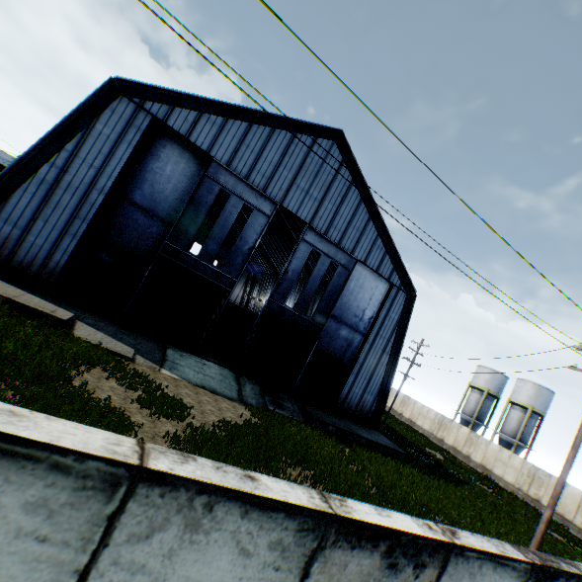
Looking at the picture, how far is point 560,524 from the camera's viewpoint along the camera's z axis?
89.9 feet

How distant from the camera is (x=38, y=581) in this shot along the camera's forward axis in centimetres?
132

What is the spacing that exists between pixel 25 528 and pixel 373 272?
76.2 ft

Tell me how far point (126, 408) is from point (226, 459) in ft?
11.9

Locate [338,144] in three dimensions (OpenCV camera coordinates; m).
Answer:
(3.18, -9.72, 21.25)

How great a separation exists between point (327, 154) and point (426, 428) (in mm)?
38098

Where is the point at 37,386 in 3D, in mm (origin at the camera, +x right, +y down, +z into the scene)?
(-6899, 2610, 8582)

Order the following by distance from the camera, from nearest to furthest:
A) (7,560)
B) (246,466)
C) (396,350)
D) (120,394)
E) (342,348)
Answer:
(7,560), (246,466), (120,394), (342,348), (396,350)

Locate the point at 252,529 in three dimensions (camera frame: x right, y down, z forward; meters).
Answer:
(-0.21, 1.29, 1.69)

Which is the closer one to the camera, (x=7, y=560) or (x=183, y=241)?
(x=7, y=560)

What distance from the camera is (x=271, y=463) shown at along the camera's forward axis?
35.6 ft

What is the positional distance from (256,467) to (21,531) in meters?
10.1

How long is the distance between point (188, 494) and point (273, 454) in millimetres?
11368

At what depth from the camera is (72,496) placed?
1339 mm

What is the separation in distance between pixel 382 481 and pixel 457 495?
331 inches

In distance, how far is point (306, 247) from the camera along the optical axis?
821 inches

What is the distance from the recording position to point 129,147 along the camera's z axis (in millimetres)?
16636

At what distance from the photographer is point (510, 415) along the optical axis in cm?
4028

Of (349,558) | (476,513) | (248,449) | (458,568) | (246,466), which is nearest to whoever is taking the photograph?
(349,558)

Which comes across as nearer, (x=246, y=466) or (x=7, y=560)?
(x=7, y=560)

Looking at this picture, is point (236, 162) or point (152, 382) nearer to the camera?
point (152, 382)

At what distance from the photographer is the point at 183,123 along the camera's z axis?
689 inches

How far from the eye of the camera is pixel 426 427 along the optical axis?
42.2 metres
